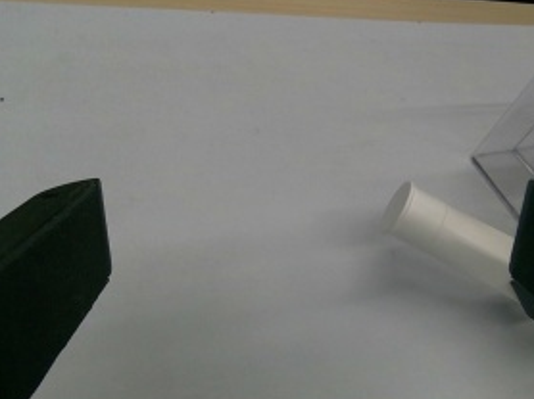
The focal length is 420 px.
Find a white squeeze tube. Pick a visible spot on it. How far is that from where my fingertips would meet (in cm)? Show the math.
Where the fingertips would meet: pixel (317, 217), depth ≈ 11.4 cm
White squeeze tube: pixel (448, 233), depth ≈ 19.2 cm
Forward = object depth − fingertip depth = 19.2 − 11.4 = 7.8 cm
Right of the fingertips ≈ 6.7 cm
Down from the fingertips ≈ 1.2 cm
Distance = √(forward² + right² + down²) = √(7.8² + 6.7² + 1.2²) = 10.4 cm
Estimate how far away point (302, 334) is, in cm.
17.8
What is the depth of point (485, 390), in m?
0.180
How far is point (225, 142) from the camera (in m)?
0.241
